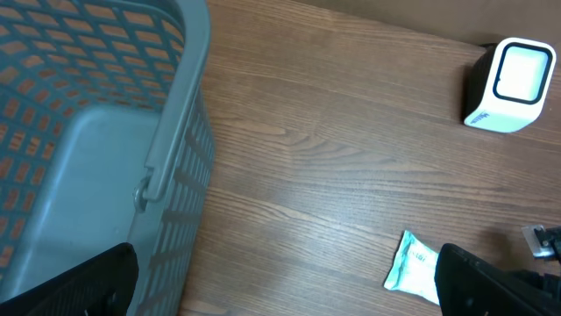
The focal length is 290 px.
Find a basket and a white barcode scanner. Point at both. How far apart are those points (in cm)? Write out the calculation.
Basket: pixel (108, 141), depth ~ 45.6 cm
White barcode scanner: pixel (513, 69), depth ~ 42.4 cm
Difference across the image ~ 63.8 cm
Depth difference = 45.6 - 42.4 = 3.2 cm
Straight-line distance = sqrt(difference across the image**2 + depth difference**2) = sqrt(63.8**2 + 3.2**2) = 63.9 cm
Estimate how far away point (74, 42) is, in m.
0.296
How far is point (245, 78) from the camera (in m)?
0.499
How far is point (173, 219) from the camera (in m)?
0.262
